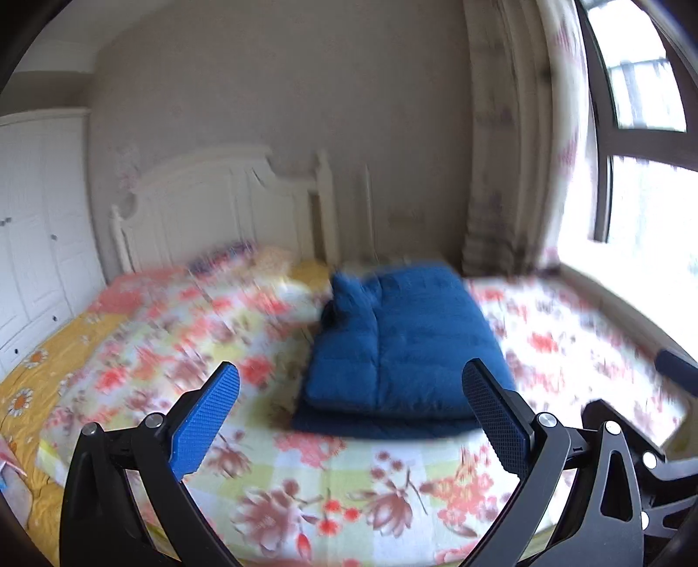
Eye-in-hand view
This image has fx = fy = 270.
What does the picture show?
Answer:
A folded blue quilted garment lies on a bed with floral bedding, between a gripper's two blue-padded fingers, with a white headboard, a white wardrobe, and a curtained window behind.
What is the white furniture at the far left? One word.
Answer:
Wardrobe
Of the blue puffer jacket at (406, 345) and pixel (344, 96), which lies nearer to the camera?
Answer:
The blue puffer jacket at (406, 345)
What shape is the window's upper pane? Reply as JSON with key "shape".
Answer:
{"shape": "four-sided"}
